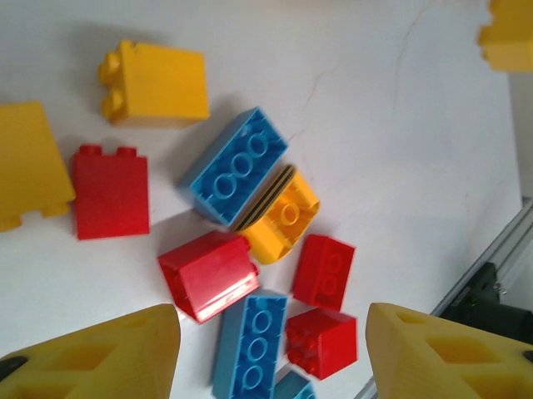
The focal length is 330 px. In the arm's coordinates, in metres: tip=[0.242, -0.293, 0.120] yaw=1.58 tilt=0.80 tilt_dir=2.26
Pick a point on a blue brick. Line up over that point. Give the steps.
Blue brick: pixel (293, 386)
Going straight down, the gripper lands at: (161, 272)
Offset right in the image ≈ 0.091 m
Offset up in the image ≈ -0.090 m
Image right, in the arm's axes = (cos(yaw), sin(yaw)) = (cos(1.58), sin(1.58)) = (-0.009, 1.000)
Image up, in the arm's axes = (-sin(yaw), cos(yaw)) = (-1.000, -0.009)
Move = offset right × image right + offset up × image up = 0.091 × (-0.009, 1.000) + (-0.090) × (-1.000, -0.009) = (0.089, 0.092) m
New position = tip + move = (0.242, -0.293) + (0.089, 0.092) = (0.331, -0.201) m
Length of the move = √(0.089² + 0.092²) = 0.128 m
Lined up already (within 0.02 m)? 0.128 ≥ 0.02, so no
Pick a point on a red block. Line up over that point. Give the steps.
Red block: pixel (210, 272)
Going straight down, the gripper lands at: (161, 272)
Offset right in the image ≈ 0.018 m
Offset up in the image ≈ 0.001 m
Image right, in the arm's axes = (cos(yaw), sin(yaw)) = (cos(1.58), sin(1.58)) = (-0.009, 1.000)
Image up, in the arm's axes = (-sin(yaw), cos(yaw)) = (-1.000, -0.009)
Move = offset right × image right + offset up × image up = 0.018 × (-0.009, 1.000) + 0.001 × (-1.000, -0.009) = (-0.001, 0.018) m
New position = tip + move = (0.242, -0.293) + (-0.001, 0.018) = (0.241, -0.275) m
Length of the move = √((-0.001)² + 0.018²) = 0.018 m
Lined up already (within 0.02 m)? 0.018 < 0.02, so yes
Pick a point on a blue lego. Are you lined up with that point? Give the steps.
Blue lego: pixel (222, 180)
Going straight down, the gripper lands at: (161, 272)
Offset right in the image ≈ 0.032 m
Offset up in the image ≈ 0.048 m
Image right, in the arm's axes = (cos(yaw), sin(yaw)) = (cos(1.58), sin(1.58)) = (-0.009, 1.000)
Image up, in the arm's axes = (-sin(yaw), cos(yaw)) = (-1.000, -0.009)
Move = offset right × image right + offset up × image up = 0.032 × (-0.009, 1.000) + 0.048 × (-1.000, -0.009) = (-0.048, 0.032) m
New position = tip + move = (0.242, -0.293) + (-0.048, 0.032) = (0.194, -0.261) m
Length of the move = √((-0.048)² + 0.032²) = 0.058 m
Lined up (within 0.02 m)? 0.058 ≥ 0.02, so no
